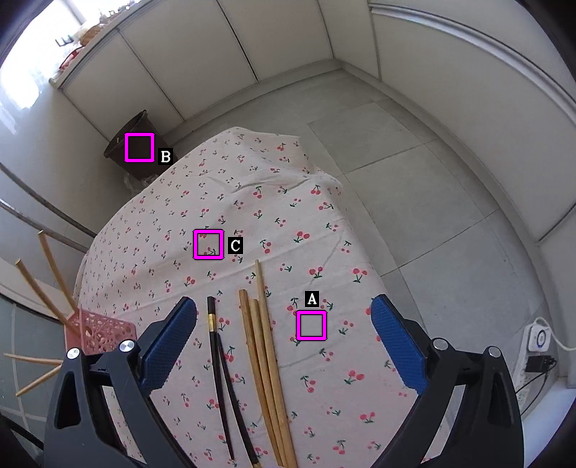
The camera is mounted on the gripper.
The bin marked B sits 69 centimetres from the camera.
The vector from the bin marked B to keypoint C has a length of 73 centimetres.
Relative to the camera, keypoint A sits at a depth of 20 centimetres.
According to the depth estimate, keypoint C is 27 centimetres from the camera.
